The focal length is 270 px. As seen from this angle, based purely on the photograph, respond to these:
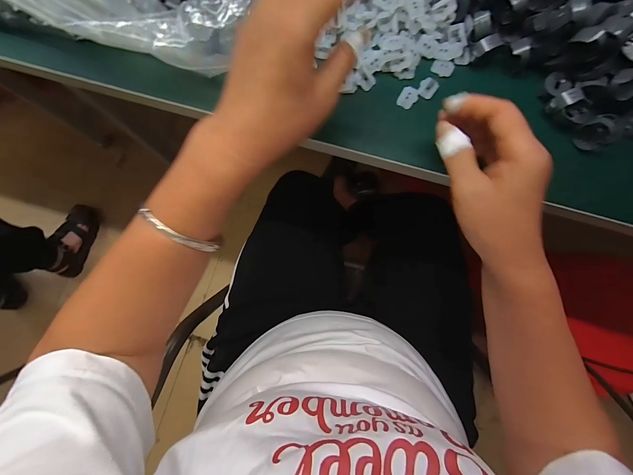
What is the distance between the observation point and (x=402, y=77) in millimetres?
293

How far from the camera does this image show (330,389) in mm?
296

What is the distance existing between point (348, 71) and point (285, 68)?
0.192 ft

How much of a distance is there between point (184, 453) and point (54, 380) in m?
0.10

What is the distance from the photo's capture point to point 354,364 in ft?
1.10

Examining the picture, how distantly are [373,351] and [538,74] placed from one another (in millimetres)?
367

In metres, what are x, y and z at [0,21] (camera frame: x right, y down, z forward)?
(-0.345, -0.236, 0.297)

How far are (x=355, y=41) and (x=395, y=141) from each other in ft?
0.41

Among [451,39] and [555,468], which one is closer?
[555,468]

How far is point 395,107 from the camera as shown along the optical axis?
292mm

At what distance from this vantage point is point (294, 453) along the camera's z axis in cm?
19.1

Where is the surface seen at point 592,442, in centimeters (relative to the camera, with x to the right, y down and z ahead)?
(24.0, 17.8, 23.6)

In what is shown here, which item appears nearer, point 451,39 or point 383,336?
point 451,39

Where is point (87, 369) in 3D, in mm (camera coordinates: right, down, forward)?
(-158, 91, 188)

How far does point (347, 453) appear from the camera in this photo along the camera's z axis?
0.20m

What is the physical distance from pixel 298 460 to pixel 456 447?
0.14m

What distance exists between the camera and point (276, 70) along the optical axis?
157 mm

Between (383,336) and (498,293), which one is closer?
(498,293)

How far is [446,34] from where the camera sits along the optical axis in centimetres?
28.8

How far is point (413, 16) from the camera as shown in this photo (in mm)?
284

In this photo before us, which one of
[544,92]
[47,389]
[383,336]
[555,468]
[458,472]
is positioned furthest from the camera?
[383,336]

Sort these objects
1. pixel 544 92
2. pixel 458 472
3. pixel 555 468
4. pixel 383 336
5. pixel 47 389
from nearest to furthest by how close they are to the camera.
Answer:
pixel 47 389 < pixel 458 472 < pixel 555 468 < pixel 544 92 < pixel 383 336

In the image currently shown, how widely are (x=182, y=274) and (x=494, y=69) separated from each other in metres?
0.38
